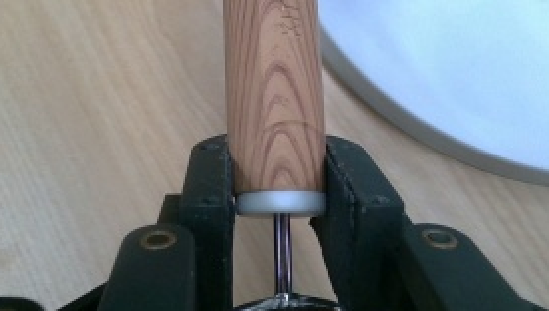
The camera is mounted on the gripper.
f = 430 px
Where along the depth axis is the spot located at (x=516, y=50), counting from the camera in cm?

14.8 cm

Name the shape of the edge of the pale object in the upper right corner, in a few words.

a smooth curved arc

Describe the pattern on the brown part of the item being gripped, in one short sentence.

It has a wood-grain pattern with darker nested arches and streaks.

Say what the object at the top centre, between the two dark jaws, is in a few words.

the handle of a utensil

